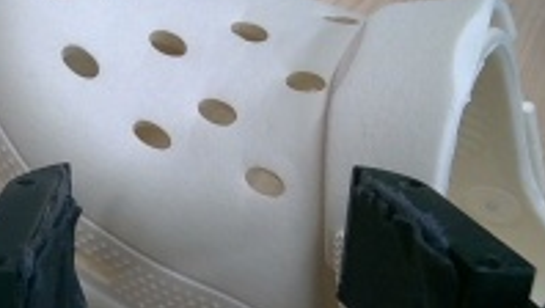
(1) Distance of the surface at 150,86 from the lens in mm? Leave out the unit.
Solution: 141
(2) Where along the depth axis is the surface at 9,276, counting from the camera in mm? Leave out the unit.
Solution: 67
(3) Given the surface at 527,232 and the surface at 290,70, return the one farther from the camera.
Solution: surface at 527,232
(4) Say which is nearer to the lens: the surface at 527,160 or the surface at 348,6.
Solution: surface at 527,160
